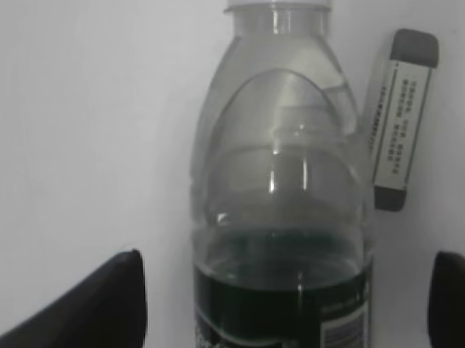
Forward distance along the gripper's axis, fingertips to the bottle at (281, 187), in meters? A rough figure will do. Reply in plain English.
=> The bottle at (281, 187) lies ahead of the gripper tips, along the gripper axis, by 0.03 meters.
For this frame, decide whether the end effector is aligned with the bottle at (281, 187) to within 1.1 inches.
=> yes
